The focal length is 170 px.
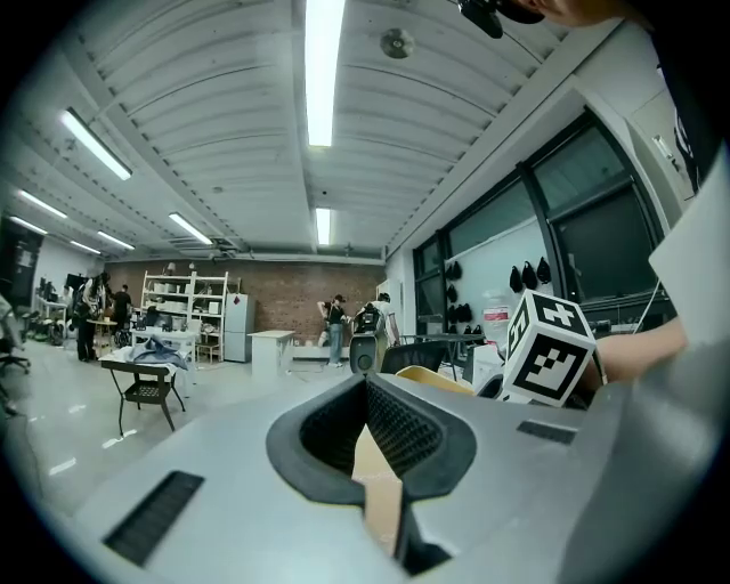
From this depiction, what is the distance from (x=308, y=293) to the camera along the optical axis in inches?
199.19

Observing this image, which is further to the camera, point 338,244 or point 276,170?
point 338,244

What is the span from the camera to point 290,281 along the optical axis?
5005mm

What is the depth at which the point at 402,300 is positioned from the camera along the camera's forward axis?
4.193 meters

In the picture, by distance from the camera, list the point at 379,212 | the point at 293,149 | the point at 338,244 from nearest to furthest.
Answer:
the point at 293,149 → the point at 379,212 → the point at 338,244

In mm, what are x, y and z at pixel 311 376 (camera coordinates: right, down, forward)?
(-1164, 1839, 3399)

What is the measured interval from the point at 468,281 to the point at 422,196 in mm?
1702

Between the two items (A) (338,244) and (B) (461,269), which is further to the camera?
(A) (338,244)

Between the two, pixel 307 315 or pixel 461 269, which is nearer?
pixel 461 269

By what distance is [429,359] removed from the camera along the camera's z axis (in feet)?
3.587

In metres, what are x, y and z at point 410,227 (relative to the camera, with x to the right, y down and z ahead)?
(0.991, -1.450, 3.708)

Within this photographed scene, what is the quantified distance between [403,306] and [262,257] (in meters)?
4.212

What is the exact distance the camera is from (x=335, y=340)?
4181 millimetres

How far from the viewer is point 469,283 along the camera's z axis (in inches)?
103.16

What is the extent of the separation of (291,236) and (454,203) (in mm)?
3880

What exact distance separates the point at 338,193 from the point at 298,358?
4.461m

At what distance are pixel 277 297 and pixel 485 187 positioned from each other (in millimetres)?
5522

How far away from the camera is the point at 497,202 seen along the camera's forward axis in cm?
198.5

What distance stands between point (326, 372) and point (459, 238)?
3959 mm

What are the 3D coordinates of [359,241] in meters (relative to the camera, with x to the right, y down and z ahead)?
(-0.177, -1.406, 4.701)

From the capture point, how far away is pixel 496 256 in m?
2.075

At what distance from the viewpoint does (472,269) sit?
2.542 metres

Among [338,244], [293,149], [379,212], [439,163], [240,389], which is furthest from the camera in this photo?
[338,244]
